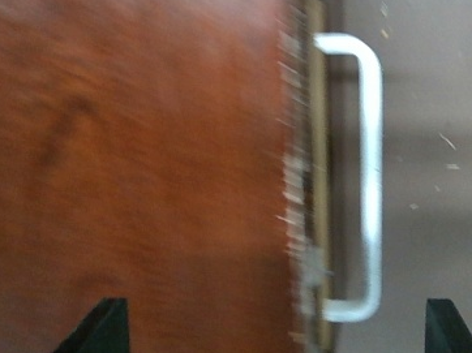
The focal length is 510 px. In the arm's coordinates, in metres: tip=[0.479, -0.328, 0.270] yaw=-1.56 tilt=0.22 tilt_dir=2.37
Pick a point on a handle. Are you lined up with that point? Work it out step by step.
Handle: pixel (370, 173)
Where the gripper would land: (315, 213)
Offset right in the image: about 0.025 m
Offset up in the image: about 0.004 m
Image right, in the arm's axes = (cos(yaw), sin(yaw)) = (cos(-1.56), sin(-1.56)) = (0.011, -1.000)
Image up, in the arm's axes = (-sin(yaw), cos(yaw)) = (1.000, 0.011)
Move = offset right * image right + offset up * image up = 0.025 * (0.011, -1.000) + 0.004 * (1.000, 0.011) = (0.004, -0.025) m
Goal = tip + move = (0.479, -0.328) + (0.004, -0.025) = (0.483, -0.353) m
Length of the move = sqrt(0.004^2 + (-0.025)^2) = 0.025 m
Lined up (within 0.02 m)? 0.025 >= 0.02, so no
